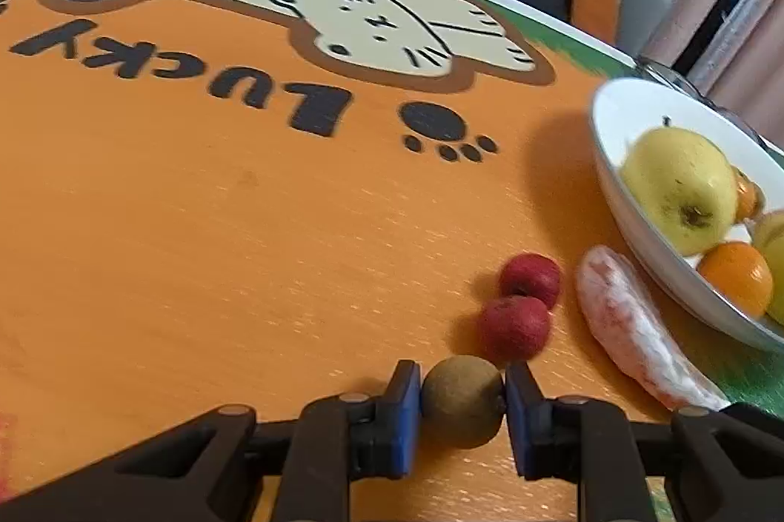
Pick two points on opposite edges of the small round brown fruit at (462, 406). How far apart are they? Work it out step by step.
Real size: about 2.5 cm
Endpoints: (462, 355), (462, 448)
Size in the image = 448 - 355 = 93 px
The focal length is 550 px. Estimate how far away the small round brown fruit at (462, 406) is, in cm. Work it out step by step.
Distance from the camera = focal length * real size / size in the image = 550 * 2.5 / 93 = 14.8 cm
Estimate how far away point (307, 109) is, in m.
0.246
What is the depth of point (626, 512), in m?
0.064
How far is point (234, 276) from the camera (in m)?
0.175
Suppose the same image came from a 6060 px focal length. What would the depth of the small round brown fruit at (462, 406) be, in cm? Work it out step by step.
Distance from the camera = focal length * real size / size in the image = 6060 * 2.5 / 93 = 162.9 cm
